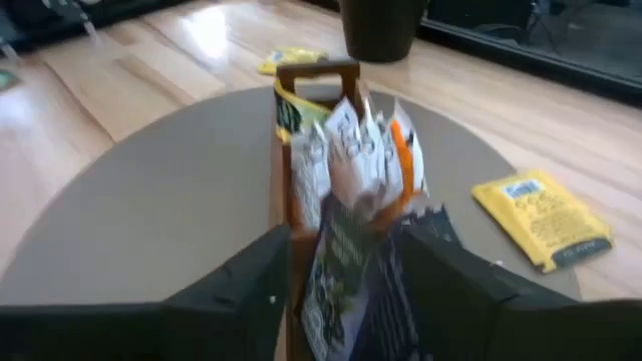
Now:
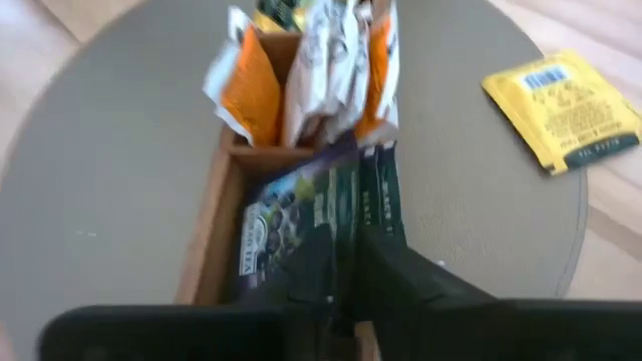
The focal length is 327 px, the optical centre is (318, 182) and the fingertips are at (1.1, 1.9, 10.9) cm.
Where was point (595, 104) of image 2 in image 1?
[568, 213]
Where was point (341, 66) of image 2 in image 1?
[374, 155]
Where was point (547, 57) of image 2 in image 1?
[520, 173]
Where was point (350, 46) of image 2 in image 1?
[376, 141]
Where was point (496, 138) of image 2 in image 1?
[489, 239]
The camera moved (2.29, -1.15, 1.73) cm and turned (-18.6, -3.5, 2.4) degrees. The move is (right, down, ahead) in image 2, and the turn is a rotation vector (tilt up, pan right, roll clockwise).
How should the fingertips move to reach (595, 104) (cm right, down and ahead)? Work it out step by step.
Match in image 1: (568, 213)
Lens distortion: small
With the camera's turn undone = (568, 213) rotated by (18.6, 3.5, -2.4) degrees = (608, 92)
Disparity in x = 608 - 595 = 13 px
Pixels from centre = 608 - 318 = 290 px
Depth = (focal length * move right - pixels from centre * move ahead) / disparity = (327 * 2.29 - 290 * 1.73) / 13 = (748.83 - 501.7) / 13 = 247.13 / 13 = 19.0 cm
Right of the camera ~ 16.3 cm
Down from the camera ~ -4.6 cm
Offset = (right, down, depth) - fingertips = (16.3, -4.6, 19.0) - (1.1, 1.9, 10.9) = (15.2, -6.5, 8.1) cm
Between the fingers? no
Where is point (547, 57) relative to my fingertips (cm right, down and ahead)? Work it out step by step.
Match in image 1: (520, 173)
Lens distortion: small
With the camera's turn undone = (520, 173) rotated by (18.6, 3.5, -2.4) degrees = (562, 49)
Disparity in x = 562 - 547 = 15 px
Pixels from centre = 562 - 318 = 244 px
Depth = (focal length * move right - pixels from centre * move ahead) / disparity = (327 * 2.29 - 244 * 1.73) / 15 = (748.83 - 422.12) / 15 = 326.71 / 15 = 21.8 cm
Right of the camera ~ 15.4 cm
Down from the camera ~ -8.5 cm
Offset = (right, down, depth) - fingertips = (15.4, -8.5, 21.8) - (1.1, 1.9, 10.9) = (14.3, -10.4, 10.9) cm
Between the fingers? no
